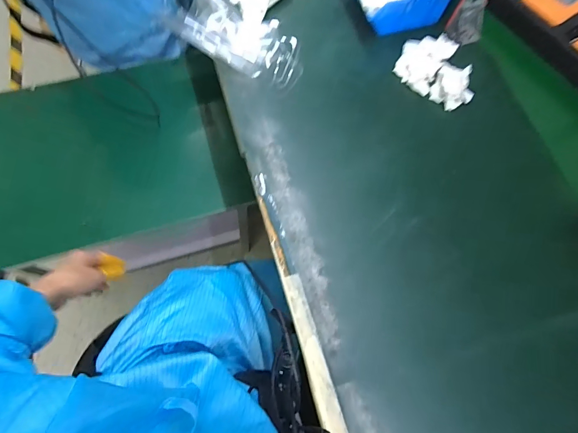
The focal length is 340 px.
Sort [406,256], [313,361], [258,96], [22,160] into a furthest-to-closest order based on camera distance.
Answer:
[22,160]
[258,96]
[406,256]
[313,361]

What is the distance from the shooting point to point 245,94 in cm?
46.1

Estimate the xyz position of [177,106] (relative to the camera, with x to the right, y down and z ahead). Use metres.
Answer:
(-0.237, -0.234, 0.709)

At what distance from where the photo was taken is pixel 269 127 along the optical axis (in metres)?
0.460

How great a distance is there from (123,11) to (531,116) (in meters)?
0.738

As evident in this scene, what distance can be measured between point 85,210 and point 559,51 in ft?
2.780

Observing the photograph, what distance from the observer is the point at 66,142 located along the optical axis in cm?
66.6

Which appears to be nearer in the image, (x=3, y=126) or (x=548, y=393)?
(x=548, y=393)

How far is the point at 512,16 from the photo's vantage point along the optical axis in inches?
20.82

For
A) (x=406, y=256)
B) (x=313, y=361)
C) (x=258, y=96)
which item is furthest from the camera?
(x=258, y=96)

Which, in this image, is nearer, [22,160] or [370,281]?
[370,281]

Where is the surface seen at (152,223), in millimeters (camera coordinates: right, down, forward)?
(-288, 14, 704)

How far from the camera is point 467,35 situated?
1.666ft

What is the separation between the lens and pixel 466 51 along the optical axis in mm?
504

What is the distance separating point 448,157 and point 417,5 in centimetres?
21.2

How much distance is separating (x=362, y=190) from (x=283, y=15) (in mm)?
292

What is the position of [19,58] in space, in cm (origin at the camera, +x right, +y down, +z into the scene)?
(-101.3, -59.6, 122.5)

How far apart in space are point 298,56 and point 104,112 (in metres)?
0.440

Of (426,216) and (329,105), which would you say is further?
(329,105)

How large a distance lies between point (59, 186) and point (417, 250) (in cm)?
65.7

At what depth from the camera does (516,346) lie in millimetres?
396

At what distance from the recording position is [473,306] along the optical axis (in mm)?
415

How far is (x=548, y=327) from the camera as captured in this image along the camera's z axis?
1.311 feet
